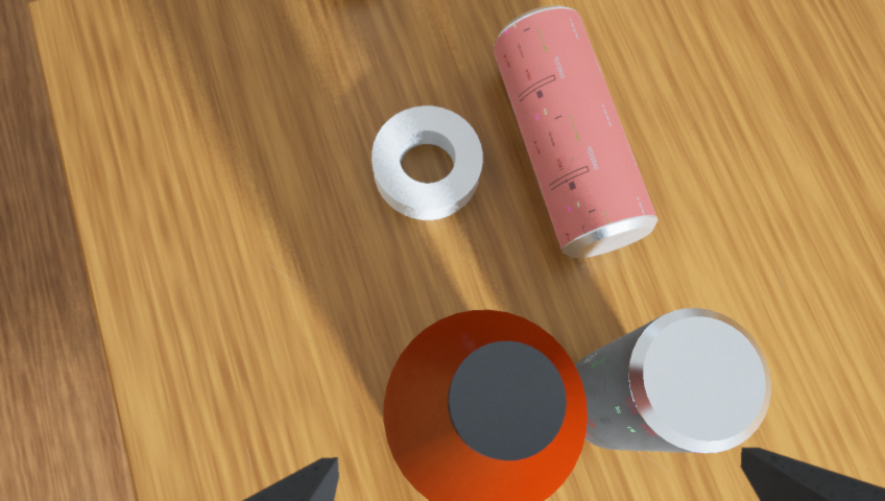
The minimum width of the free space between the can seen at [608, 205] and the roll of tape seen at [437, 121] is 24 mm.
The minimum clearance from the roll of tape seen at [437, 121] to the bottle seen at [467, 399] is 80 mm.
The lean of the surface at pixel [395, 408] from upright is 27°.
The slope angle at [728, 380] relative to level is 0°.
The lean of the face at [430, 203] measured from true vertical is 89°.
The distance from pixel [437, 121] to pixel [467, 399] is 253 mm.
